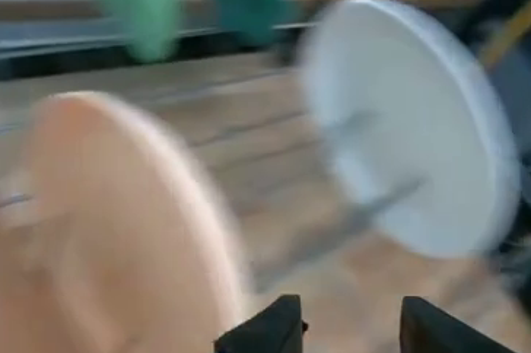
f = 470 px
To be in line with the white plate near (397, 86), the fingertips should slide 0.07 m right.
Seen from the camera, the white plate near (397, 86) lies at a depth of 0.38 m.
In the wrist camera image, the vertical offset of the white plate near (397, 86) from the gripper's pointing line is 0.04 m up.
